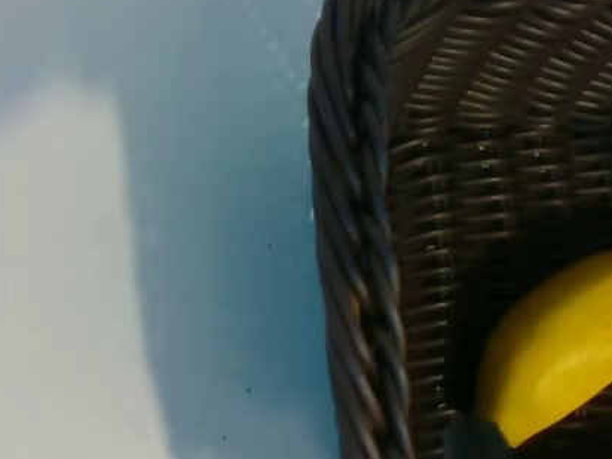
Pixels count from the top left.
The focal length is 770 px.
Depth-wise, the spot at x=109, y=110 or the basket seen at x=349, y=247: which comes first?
the basket seen at x=349, y=247

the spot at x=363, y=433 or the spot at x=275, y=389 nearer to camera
the spot at x=363, y=433

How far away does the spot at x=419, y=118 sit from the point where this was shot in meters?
~0.164 meters

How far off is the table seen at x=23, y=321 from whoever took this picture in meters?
~0.162 meters

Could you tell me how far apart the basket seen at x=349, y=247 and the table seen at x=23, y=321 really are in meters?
~0.079 meters

